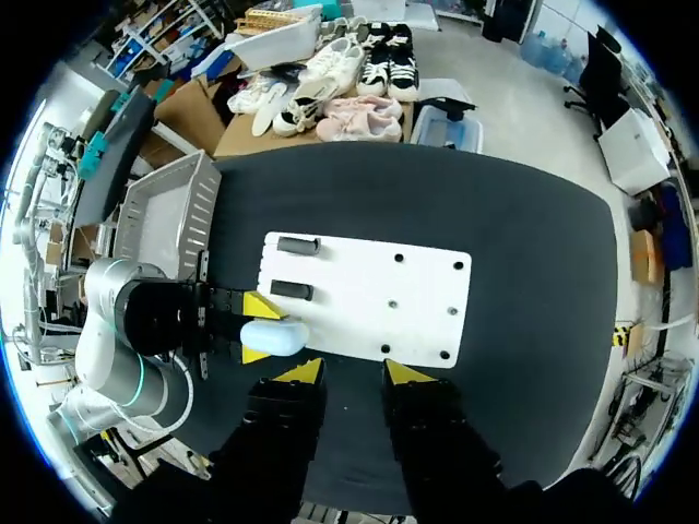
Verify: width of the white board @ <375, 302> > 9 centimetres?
yes
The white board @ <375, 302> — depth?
29.7 centimetres
